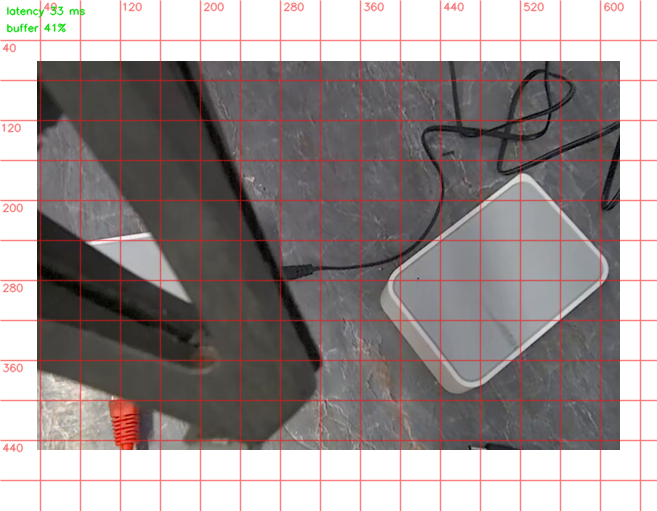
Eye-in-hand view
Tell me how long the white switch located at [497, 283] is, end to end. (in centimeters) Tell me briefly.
I'd say 10.9 centimetres.
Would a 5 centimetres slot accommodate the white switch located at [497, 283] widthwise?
No
